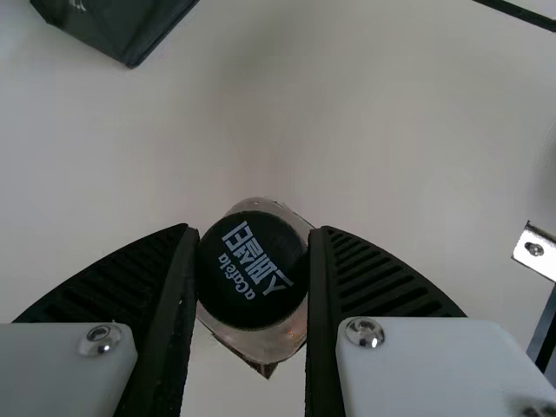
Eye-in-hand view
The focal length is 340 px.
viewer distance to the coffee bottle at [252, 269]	0.111 metres
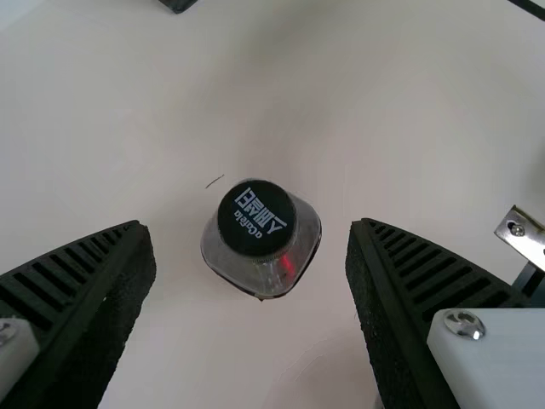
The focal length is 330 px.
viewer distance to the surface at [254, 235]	0.150 metres
